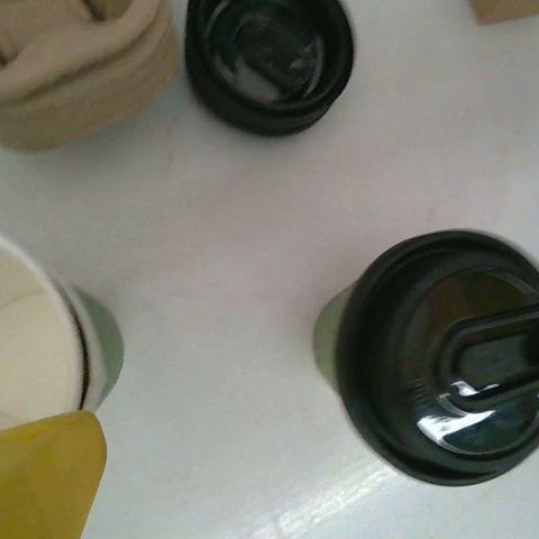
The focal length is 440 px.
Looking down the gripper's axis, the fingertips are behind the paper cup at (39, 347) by 11.6 centimetres.
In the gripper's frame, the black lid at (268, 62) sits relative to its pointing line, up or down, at 7.0 centimetres up.
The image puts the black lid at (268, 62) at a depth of 24.2 centimetres.
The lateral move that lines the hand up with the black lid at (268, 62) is 2.9 centimetres left.
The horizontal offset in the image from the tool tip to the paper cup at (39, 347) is 14.6 centimetres left.
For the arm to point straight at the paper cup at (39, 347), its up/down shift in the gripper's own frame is 6.3 centimetres down.
